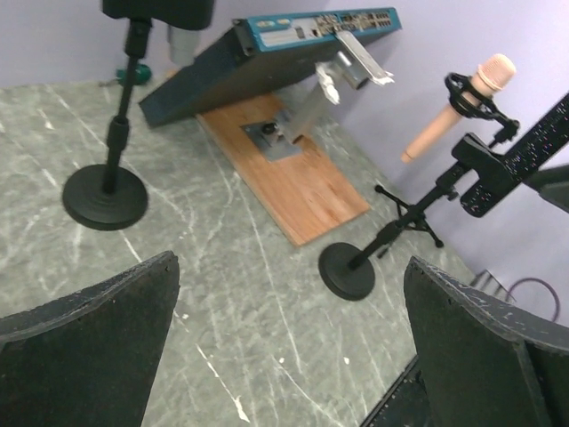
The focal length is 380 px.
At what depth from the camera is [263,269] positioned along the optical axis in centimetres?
60.0

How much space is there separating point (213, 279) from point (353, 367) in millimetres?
244

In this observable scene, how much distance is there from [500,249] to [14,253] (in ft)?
2.847

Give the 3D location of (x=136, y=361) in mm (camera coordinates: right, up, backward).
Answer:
(-43, -43, -114)

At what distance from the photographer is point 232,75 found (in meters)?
0.514

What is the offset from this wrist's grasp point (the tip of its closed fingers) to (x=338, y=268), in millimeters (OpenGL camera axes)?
(89, -74, -499)

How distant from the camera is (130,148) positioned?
2.072 ft

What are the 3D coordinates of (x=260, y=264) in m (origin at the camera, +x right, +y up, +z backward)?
(-0.037, -0.080, -0.603)

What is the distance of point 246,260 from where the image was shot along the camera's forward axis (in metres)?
0.598

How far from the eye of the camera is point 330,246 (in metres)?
0.672

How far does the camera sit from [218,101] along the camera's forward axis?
69.4 centimetres

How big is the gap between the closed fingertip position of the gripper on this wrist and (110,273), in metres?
0.418

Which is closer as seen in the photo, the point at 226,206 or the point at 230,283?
the point at 230,283

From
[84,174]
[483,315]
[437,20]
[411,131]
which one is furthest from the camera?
[411,131]

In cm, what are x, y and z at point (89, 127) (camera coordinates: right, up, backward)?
(-30.7, 13.5, -62.2)

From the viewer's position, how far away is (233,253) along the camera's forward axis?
1.951ft

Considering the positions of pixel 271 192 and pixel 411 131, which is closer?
pixel 271 192

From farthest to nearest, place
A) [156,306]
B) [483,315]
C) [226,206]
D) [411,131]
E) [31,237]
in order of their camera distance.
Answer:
1. [411,131]
2. [226,206]
3. [31,237]
4. [156,306]
5. [483,315]

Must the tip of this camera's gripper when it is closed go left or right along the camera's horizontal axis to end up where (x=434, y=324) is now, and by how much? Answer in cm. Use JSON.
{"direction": "right", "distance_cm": 4.2}

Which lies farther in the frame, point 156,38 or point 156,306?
point 156,38

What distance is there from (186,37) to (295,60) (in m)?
0.281

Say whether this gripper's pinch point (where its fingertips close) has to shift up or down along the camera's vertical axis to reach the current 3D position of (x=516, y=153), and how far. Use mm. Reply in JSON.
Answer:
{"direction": "up", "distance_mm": 86}

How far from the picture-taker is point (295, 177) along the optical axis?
743 mm

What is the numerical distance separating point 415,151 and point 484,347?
0.643 m

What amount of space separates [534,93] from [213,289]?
0.668 m

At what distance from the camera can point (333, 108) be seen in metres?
0.992

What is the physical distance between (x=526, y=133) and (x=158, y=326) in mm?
425
